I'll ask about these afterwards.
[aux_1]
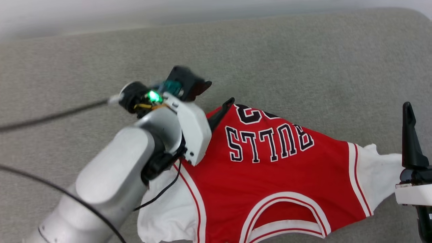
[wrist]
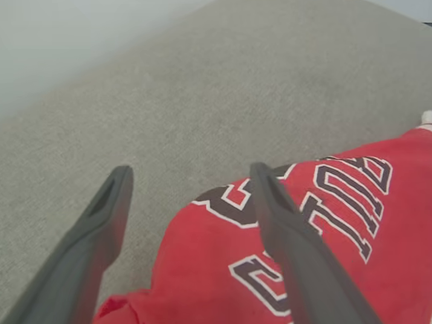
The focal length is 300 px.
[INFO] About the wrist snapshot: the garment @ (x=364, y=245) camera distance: 210 millimeters
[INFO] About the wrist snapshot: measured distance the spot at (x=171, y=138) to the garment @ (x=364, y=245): 182 millimeters
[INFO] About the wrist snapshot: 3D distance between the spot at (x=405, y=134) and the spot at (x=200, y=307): 233 millimeters
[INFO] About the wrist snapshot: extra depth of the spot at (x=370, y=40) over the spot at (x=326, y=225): 199 millimeters
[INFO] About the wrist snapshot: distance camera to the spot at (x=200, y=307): 160 millimeters
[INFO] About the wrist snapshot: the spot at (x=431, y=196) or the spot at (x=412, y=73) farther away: the spot at (x=412, y=73)
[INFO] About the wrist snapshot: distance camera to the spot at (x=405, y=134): 268 millimeters
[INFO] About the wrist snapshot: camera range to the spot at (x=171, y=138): 281 millimeters
